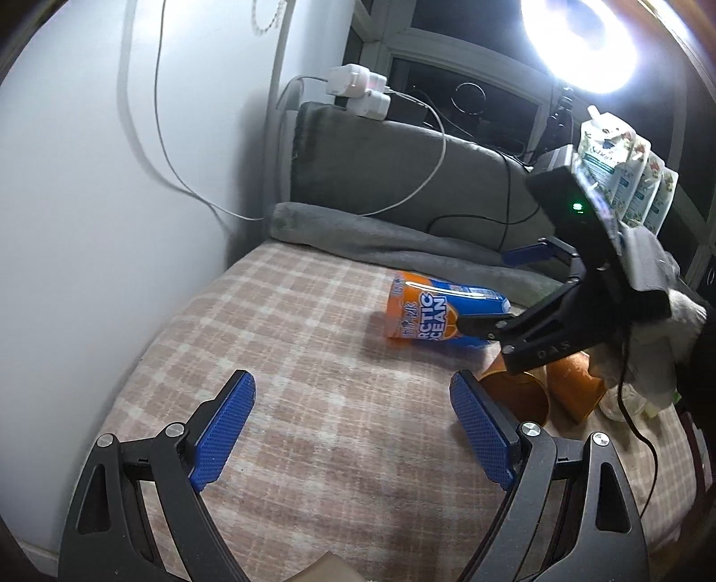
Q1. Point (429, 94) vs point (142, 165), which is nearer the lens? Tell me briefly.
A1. That would be point (142, 165).

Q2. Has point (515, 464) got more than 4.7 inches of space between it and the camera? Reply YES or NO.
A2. NO

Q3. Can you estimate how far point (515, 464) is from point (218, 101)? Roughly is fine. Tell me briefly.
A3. approx 15 inches

